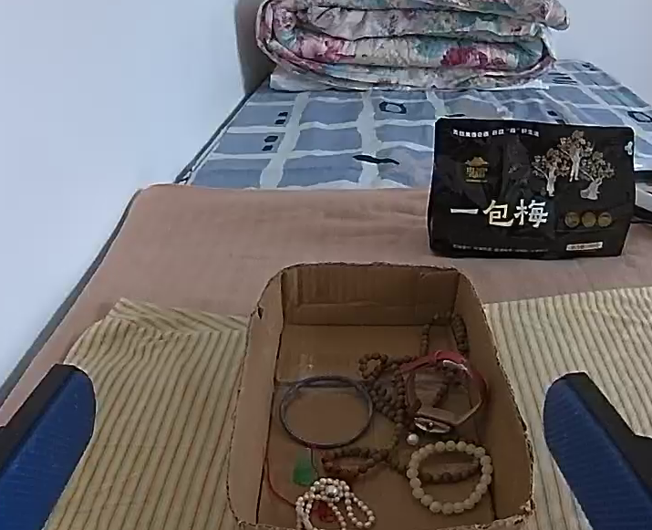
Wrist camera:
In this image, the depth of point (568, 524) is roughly 32.1 centimetres.
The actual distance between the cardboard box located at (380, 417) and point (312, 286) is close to 13.8 centimetres.
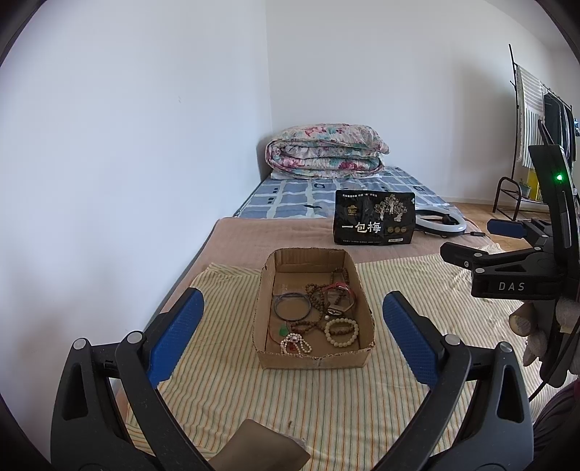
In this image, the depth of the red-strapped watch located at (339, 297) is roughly 41.8 centimetres.
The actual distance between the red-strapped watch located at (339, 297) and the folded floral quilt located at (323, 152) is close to 103.5 centimetres.
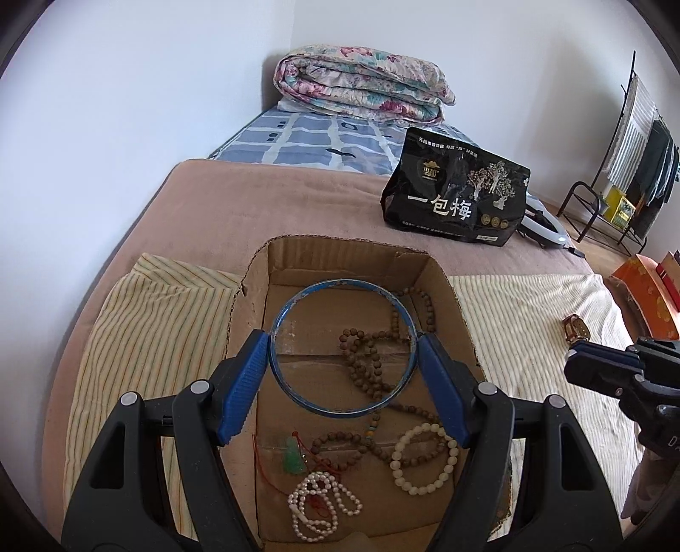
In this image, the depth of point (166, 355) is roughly 18.6 centimetres.
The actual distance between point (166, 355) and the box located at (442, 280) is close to 26.2 centimetres.
